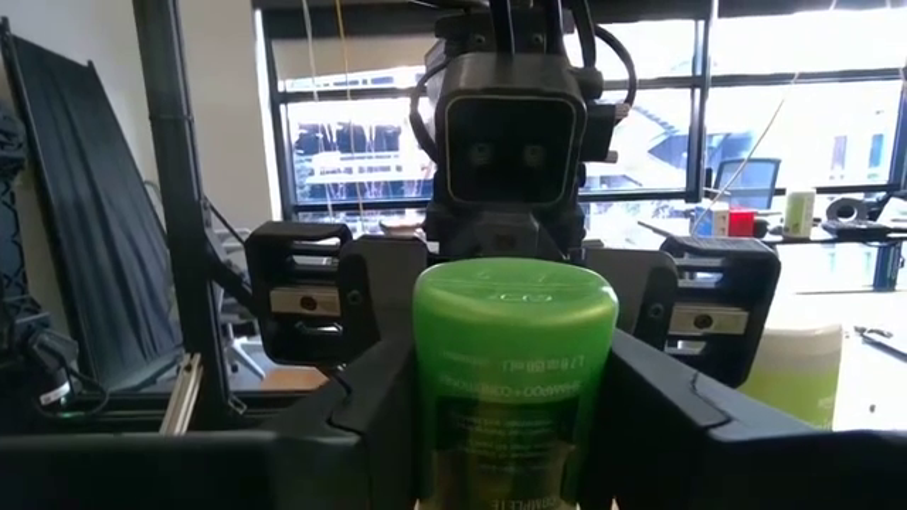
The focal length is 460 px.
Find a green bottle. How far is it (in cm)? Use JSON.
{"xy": [515, 316], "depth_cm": 7.2}
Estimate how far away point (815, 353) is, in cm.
30.5
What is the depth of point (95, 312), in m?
2.227
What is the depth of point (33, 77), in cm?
199.9
